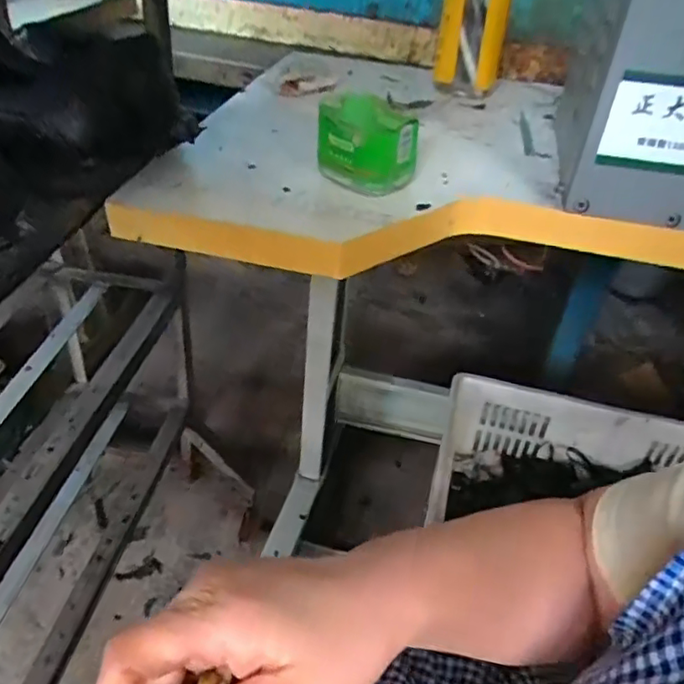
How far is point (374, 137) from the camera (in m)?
0.531
